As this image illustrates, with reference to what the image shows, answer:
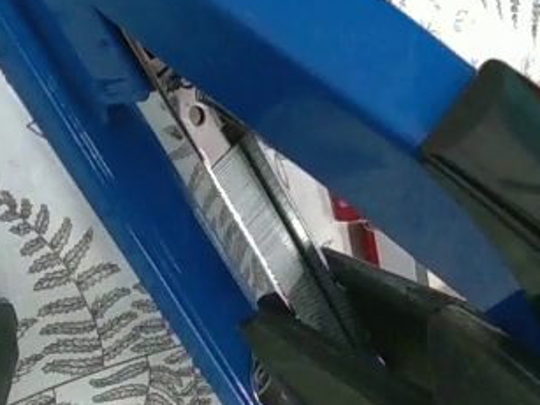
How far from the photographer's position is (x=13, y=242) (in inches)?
5.92

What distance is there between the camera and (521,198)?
0.109 metres

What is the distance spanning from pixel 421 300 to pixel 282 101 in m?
0.064

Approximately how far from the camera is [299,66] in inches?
4.48

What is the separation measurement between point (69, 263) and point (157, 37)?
0.057 m

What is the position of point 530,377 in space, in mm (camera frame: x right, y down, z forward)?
(36, 24, 105)

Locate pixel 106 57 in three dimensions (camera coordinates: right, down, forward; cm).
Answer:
(-3.1, -2.7, 14.2)

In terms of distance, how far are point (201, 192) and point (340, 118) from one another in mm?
54

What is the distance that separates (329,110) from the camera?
0.115m

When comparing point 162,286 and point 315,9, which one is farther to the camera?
point 162,286

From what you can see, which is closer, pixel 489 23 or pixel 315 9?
pixel 315 9

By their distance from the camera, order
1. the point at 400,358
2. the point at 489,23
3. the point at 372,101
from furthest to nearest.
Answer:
the point at 489,23, the point at 400,358, the point at 372,101

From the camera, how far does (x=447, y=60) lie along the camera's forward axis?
4.68 inches

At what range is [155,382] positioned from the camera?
0.580 feet

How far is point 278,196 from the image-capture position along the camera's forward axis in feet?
0.533

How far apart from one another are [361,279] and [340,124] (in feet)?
0.205

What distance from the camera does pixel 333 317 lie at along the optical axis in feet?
0.566

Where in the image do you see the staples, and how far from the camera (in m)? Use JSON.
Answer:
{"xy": [245, 205], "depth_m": 0.158}

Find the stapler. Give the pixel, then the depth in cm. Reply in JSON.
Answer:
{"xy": [261, 6], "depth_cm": 11.6}
